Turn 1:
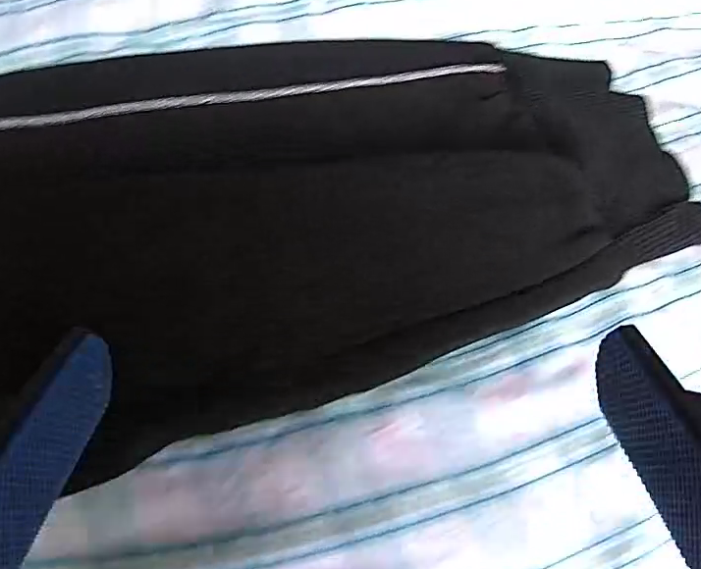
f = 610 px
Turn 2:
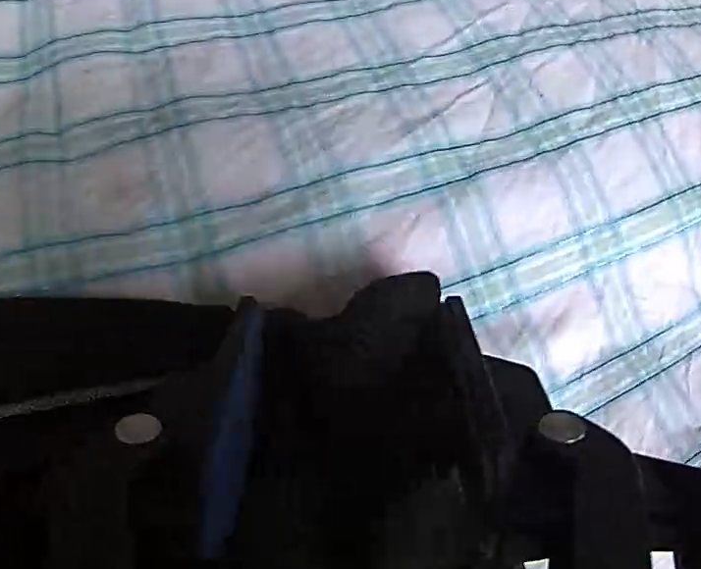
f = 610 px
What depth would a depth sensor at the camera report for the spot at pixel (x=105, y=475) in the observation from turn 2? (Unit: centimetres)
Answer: 6.9cm.
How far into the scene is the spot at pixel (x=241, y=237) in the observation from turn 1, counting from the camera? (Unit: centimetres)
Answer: 16.7cm.
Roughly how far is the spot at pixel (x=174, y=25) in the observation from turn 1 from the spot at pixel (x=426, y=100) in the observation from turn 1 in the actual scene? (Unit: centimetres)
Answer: 11.2cm.
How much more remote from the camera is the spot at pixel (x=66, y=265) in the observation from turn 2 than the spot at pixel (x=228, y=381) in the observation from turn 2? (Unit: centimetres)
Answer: 3.3cm.
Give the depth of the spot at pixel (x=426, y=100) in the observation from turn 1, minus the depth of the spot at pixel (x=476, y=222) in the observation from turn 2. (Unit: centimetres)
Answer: 6.4cm.
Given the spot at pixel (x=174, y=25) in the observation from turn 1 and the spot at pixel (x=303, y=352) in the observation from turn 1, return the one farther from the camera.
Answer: The spot at pixel (x=174, y=25) in the observation from turn 1.
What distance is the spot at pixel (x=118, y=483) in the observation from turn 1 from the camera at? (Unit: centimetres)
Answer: 14.9cm.
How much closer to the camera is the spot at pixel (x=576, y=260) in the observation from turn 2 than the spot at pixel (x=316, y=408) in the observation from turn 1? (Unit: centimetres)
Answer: 2.3cm.
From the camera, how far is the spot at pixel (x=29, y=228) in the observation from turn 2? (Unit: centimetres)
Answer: 12.4cm.
